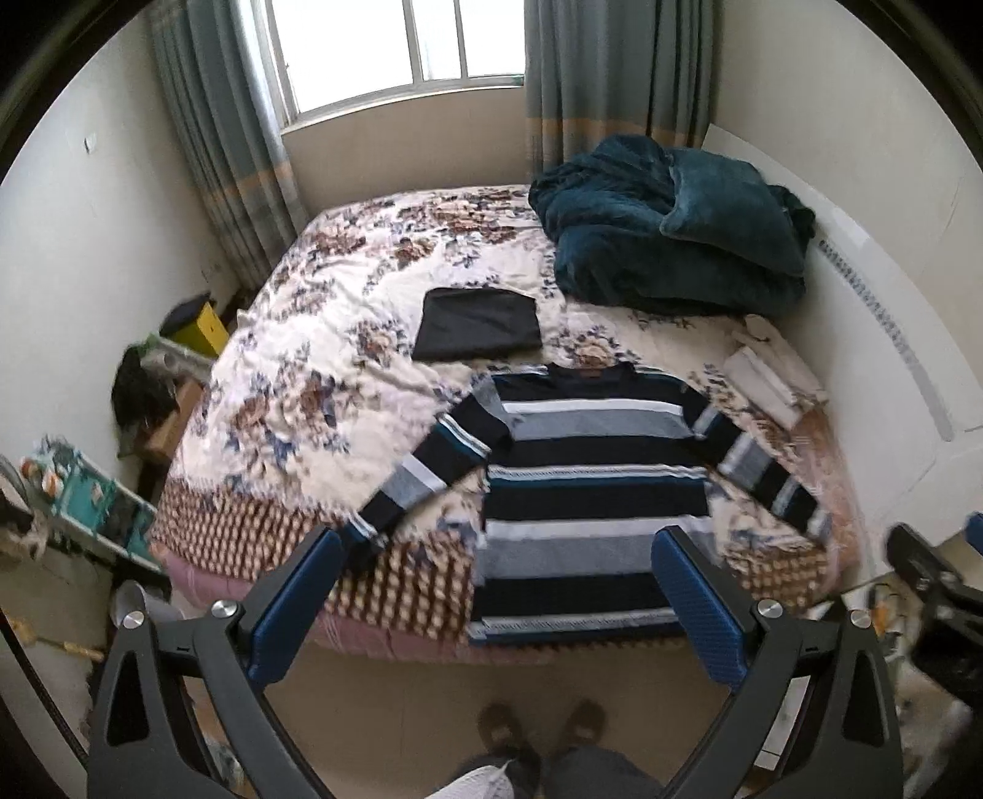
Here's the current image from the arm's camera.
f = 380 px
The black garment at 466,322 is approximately 18.2 centimeters in width.
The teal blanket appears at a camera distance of 47.8 centimeters.
